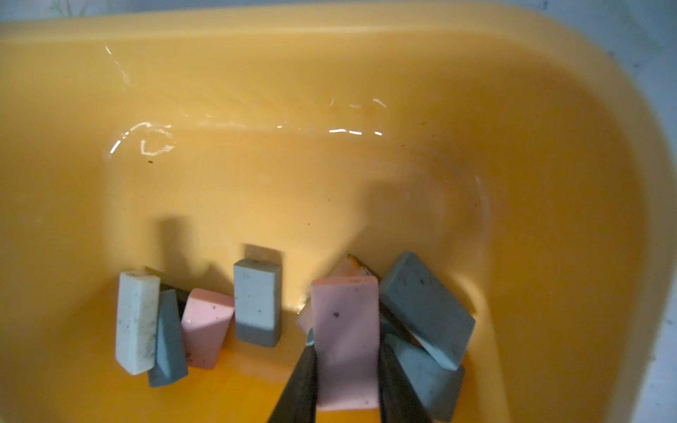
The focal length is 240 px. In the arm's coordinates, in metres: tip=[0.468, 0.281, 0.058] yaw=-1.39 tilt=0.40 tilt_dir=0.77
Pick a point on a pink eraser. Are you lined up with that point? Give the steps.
Pink eraser: at (346, 311)
Where the gripper would land: (342, 354)
Gap right in the image ≈ 0.003 m
Gap up in the image ≈ 0.021 m
Image right, in the arm's axes = (cos(yaw), sin(yaw)) = (cos(-1.39), sin(-1.39)) = (0.180, -0.984)
Image up, in the arm's axes = (-sin(yaw), cos(yaw)) = (0.984, 0.180)
Move = gap right · image right + gap up · image up = 0.003 · (0.180, -0.984) + 0.021 · (0.984, 0.180) = (0.021, 0.001) m
New position = tip + move = (0.468, 0.281) + (0.021, 0.001) = (0.489, 0.282) m
Length of the move = √(0.021² + 0.001²) = 0.021 m
Lined up (within 0.02 m)? 0.021 ≥ 0.02, so no
